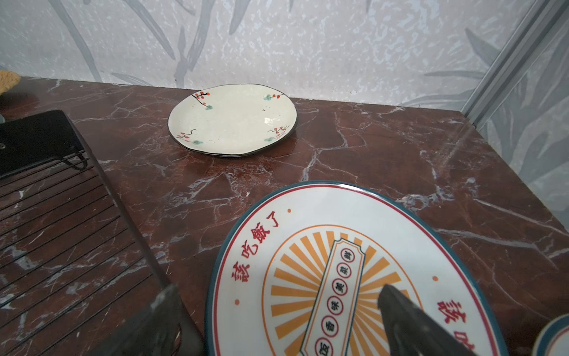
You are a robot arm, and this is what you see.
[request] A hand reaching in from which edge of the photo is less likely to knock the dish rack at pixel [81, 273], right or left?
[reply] Right.
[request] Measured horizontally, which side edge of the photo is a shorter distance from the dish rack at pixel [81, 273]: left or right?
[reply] Left.
